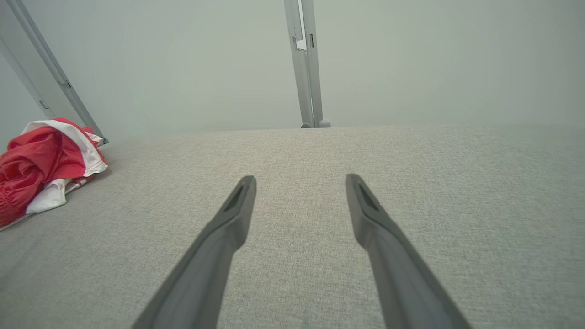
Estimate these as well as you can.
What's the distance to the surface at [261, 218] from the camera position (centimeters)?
24.5 centimeters.
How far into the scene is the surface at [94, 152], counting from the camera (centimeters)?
37.8 centimeters.
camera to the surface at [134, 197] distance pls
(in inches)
12.7 inches.
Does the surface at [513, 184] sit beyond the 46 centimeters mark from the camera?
No.
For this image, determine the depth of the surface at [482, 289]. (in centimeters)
15.8 centimeters.
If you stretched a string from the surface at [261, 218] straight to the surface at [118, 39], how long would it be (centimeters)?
90.5 centimeters.
